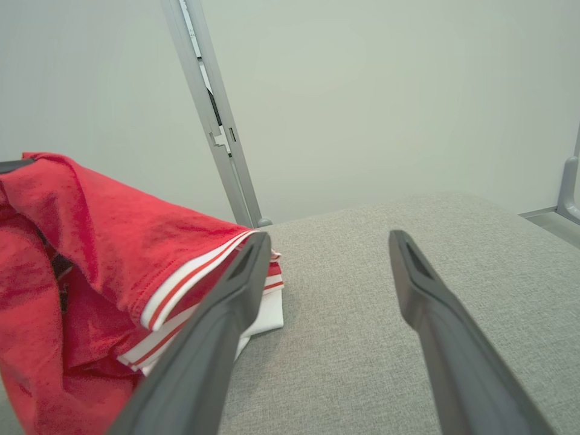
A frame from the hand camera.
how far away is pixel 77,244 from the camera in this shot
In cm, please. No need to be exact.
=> Approximately 20cm.
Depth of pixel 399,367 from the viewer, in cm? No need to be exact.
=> 23cm, roughly.
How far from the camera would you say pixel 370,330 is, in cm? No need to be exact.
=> Looks like 26cm.
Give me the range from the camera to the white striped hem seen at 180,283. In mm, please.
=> 194mm from the camera.
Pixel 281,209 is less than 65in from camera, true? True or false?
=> true
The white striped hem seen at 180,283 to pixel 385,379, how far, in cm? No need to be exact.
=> ~17cm
